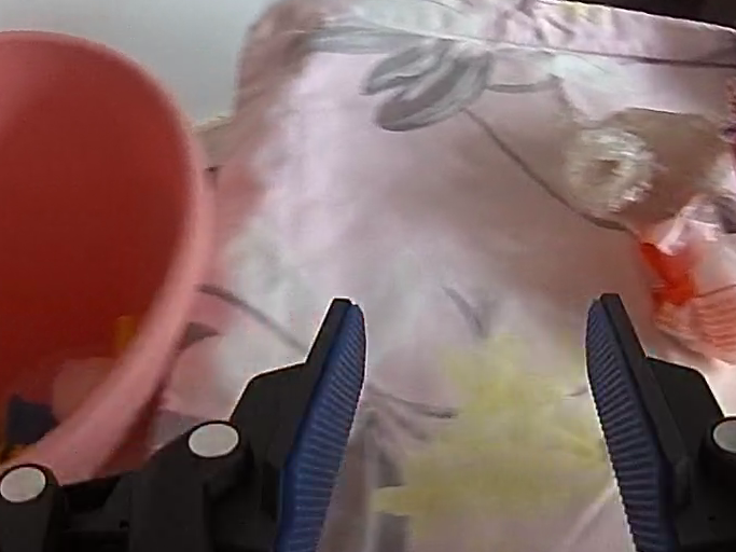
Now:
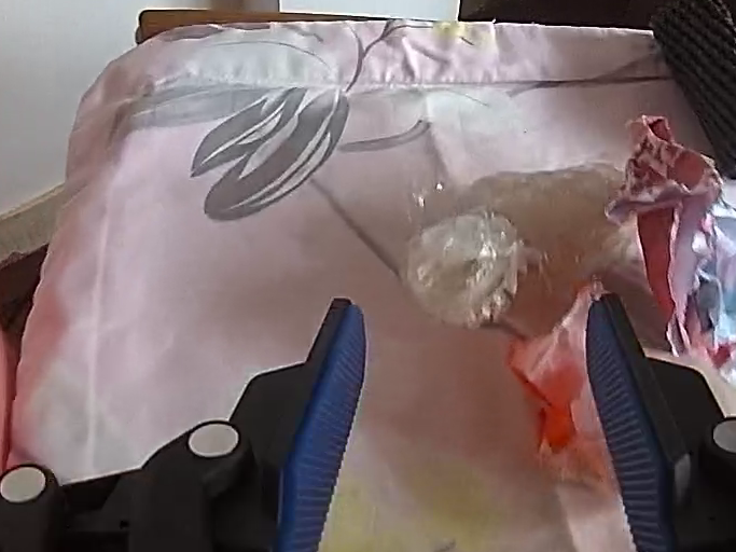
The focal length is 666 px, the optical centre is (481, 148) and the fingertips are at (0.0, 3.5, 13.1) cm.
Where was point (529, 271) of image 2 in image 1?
[655, 179]
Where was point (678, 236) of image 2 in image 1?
out of view
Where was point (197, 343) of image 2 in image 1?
[376, 222]
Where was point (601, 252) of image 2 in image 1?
[704, 176]
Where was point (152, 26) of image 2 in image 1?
out of view
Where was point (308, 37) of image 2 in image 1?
[457, 0]
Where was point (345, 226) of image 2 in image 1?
[495, 145]
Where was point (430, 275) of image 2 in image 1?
[580, 170]
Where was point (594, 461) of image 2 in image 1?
[705, 318]
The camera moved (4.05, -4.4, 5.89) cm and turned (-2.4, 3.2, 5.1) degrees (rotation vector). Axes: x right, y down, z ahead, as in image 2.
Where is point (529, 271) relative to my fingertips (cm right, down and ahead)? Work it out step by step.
Same point in image 1: (655, 179)
Lens distortion: small
Without the rotation = (655, 179) rotated by (2.4, -3.2, -5.1) degrees = (617, 137)
Shift in y = 137 − 271 = -134 px
Pixels from centre = 137 − 148 = -11 px
Depth = (focal length × move down − pixels from centre × move ahead) / shift = (666 × (-4.4) − (-11) × 5.89) / (-134) = (-2930.4 − (-64.79)) / (-134) = -2865.61 / (-134) = 21.4 cm
Right of the camera = (x − centre x) × depth / focal length = (529 − 481) × 21.4 / 666 = 1.5 cm
Down from the camera = (y − centre y) × depth / focal length = (271 − 148) × 21.4 / 666 = 4.0 cm
Offset = (right, down, depth) − fingertips = (1.5, 4.0, 21.4) − (0.0, 3.5, 13.1) = (1.5, 0.5, 8.3) cm
Between the fingers? no
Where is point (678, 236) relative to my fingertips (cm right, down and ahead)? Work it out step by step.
Same point in image 1: out of view, so can't triangulate
Depth ≈ 20.1 cm
Right of the camera ≈ 6.2 cm
Down from the camera ≈ 2.8 cm
Offset = (right, down, depth) − fingertips = (6.2, 2.8, 20.1) − (0.0, 3.5, 13.1) = (6.2, -0.7, 7.0) cm
Between the fingers? no
